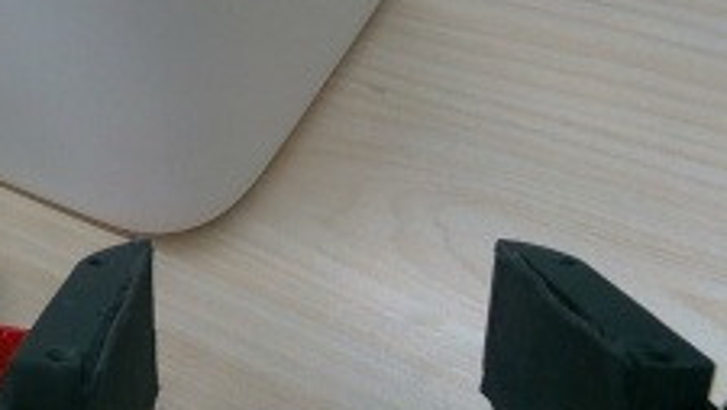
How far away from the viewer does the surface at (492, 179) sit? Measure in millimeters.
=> 228
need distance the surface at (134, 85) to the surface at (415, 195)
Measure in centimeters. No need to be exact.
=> 10
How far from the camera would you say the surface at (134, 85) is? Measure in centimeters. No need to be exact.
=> 15
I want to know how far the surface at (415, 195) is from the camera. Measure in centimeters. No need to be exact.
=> 22
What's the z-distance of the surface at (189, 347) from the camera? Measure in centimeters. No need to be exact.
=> 19
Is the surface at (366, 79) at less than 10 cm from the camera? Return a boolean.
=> False
